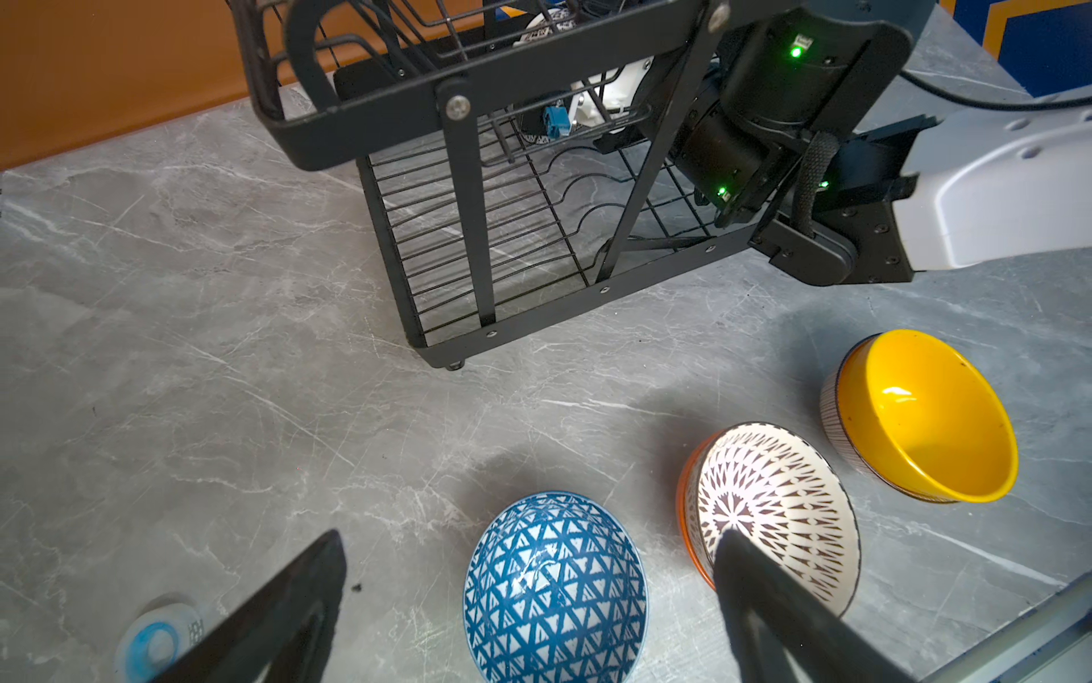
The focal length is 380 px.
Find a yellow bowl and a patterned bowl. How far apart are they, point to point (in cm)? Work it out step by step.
Yellow bowl: pixel (915, 408), depth ≈ 29.8 cm
Patterned bowl: pixel (555, 593), depth ≈ 27.9 cm
Difference in the image plane ≈ 30.9 cm
Depth difference = 29.8 - 27.9 = 1.9 cm
Distance = √(difference in the image plane² + depth difference²) = √(30.9² + 1.9²) = 31.0 cm
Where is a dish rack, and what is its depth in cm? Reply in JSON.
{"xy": [525, 229], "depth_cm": 38.1}
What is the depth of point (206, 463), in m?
0.312
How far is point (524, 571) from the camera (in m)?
0.282
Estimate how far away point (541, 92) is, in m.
0.129
